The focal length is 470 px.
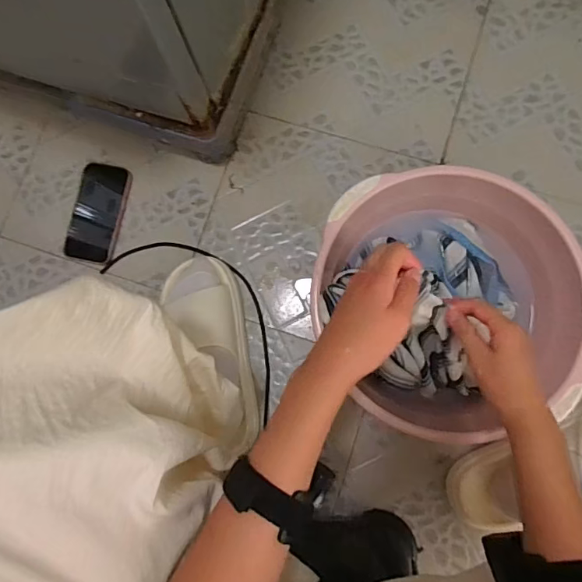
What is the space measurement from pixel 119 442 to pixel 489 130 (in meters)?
0.632

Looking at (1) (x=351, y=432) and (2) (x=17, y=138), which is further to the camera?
(2) (x=17, y=138)

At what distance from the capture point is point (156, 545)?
32.9cm

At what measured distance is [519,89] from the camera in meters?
0.668

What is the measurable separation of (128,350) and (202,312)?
0.210 meters

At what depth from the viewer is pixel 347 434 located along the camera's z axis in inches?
25.74

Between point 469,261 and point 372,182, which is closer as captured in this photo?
point 372,182

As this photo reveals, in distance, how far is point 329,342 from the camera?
0.368m

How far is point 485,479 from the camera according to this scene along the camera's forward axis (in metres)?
0.588

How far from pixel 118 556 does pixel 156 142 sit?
1.803ft

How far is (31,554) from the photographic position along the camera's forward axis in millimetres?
265

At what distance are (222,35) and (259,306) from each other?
0.350m

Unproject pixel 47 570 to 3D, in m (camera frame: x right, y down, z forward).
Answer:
(-0.137, 0.156, 0.273)

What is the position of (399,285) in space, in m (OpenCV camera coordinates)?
(0.088, -0.005, 0.382)

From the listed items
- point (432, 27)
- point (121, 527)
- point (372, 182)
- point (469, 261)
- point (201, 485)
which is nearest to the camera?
point (121, 527)

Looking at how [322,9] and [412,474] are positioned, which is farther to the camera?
[322,9]

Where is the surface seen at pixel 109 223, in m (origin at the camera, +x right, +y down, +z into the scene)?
(-0.267, -0.099, 0.689)

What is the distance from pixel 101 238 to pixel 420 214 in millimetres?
454

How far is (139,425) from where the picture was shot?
1.081ft

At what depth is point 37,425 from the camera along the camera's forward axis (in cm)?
28.3

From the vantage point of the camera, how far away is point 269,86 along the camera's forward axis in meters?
0.704

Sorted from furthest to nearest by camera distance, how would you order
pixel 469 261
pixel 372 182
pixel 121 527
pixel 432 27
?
pixel 432 27 → pixel 469 261 → pixel 372 182 → pixel 121 527

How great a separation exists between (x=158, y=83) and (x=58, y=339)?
34.1 centimetres
